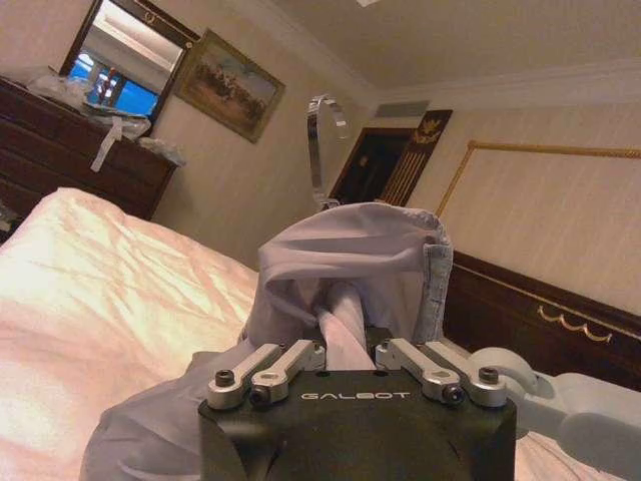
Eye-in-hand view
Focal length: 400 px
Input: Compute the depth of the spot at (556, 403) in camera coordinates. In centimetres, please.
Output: Approx. 42.9 centimetres
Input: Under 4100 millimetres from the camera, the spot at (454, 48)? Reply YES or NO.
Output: YES
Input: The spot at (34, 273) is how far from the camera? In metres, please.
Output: Approx. 0.659 metres
